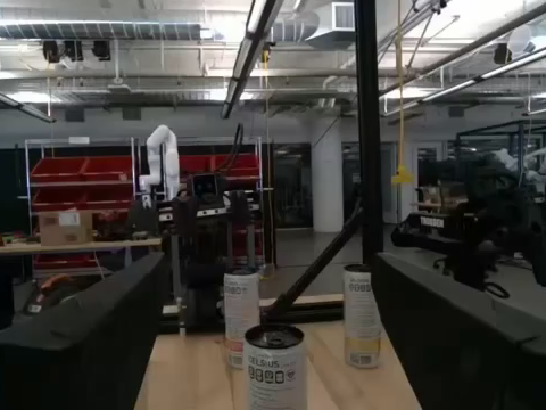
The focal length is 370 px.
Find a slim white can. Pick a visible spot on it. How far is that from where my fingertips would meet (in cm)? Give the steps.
Where the fingertips would meet: pixel (277, 273), depth: about 11.0 cm
Slim white can: pixel (363, 326), depth: about 57.5 cm
Forward = object depth - fingertip depth = 57.5 - 11.0 = 46.5 cm
Right of the fingertips: about 17.8 cm
Down from the fingertips: about 16.5 cm
Straight-line distance = sqrt(forward^2 + right^2 + down^2) = sqrt(46.5^2 + 17.8^2 + 16.5^2) = 52.5 cm
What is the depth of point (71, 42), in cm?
385.3
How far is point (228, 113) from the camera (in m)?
5.021
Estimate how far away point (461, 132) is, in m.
5.038
